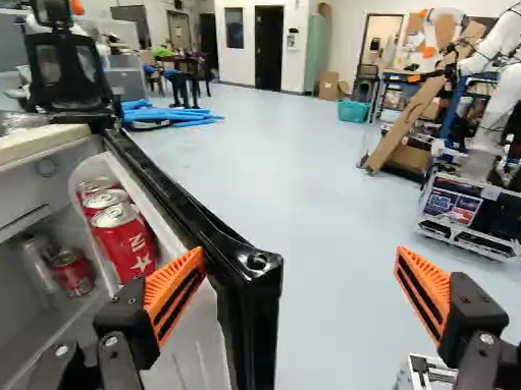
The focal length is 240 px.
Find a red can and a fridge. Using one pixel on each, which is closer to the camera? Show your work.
Red can: at (70, 270), depth ≈ 52.7 cm
Fridge: at (30, 158), depth ≈ 33.5 cm
Compare the depths: 33.5 < 52.7
Closer to the camera: fridge
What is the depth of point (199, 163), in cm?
232.2
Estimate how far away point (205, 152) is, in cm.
259.4
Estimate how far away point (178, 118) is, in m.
3.369
